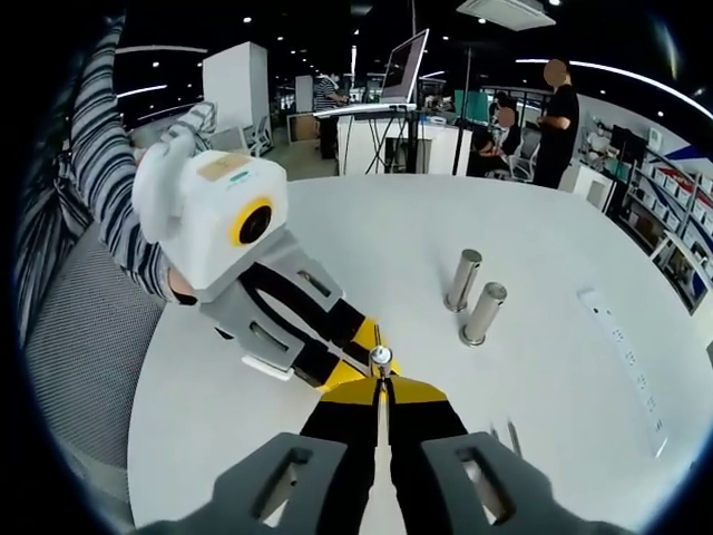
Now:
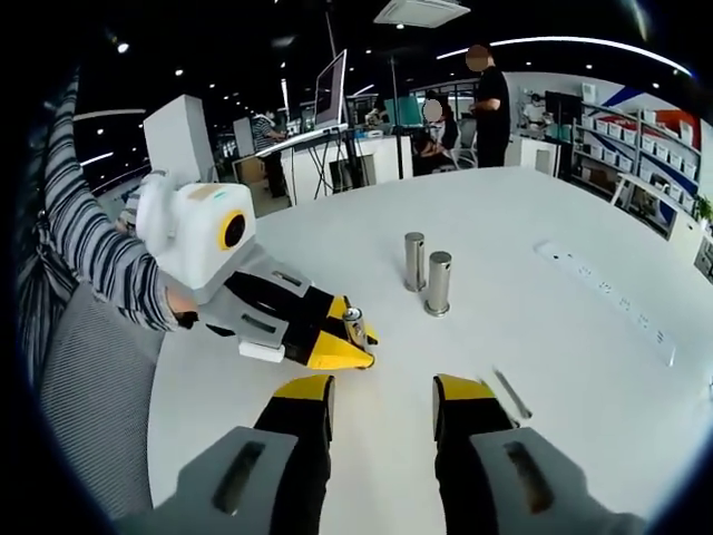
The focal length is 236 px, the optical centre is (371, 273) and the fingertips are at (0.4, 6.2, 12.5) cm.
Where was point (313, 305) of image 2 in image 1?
[338, 325]
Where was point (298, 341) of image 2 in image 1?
[310, 369]
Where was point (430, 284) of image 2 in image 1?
[475, 313]
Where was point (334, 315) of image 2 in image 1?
[360, 343]
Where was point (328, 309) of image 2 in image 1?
[354, 332]
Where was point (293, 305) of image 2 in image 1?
[315, 320]
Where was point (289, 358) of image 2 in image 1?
[299, 377]
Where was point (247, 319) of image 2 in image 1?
[257, 328]
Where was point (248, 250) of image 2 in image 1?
[275, 239]
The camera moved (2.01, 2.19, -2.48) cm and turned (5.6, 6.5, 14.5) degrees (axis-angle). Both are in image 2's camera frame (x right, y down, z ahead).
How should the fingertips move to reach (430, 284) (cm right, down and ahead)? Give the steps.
In image 1: (475, 313)
Lens distortion: small
With the camera's turn undone = (475, 313) rotated by (-5.6, -6.5, -14.5) degrees = (455, 311)
Disparity in y = 311 − 284 = 27 px
Pixels from centre = 311 − 273 = 38 px
Depth = (focal length × move down − pixels from centre × move ahead) / disparity = (236 × 2.19 − 38 × (-2.48)) / 27 = (516.84 − (-94.24)) / 27 = 611.08 / 27 = 22.6 cm
Right of the camera ≈ 5.8 cm
Down from the camera ≈ 1.1 cm
Offset = (right, down, depth) − fingertips = (5.8, 1.1, 22.6) − (0.4, 6.2, 12.5) = (5.4, -5.1, 10.1) cm
Between the fingers? no
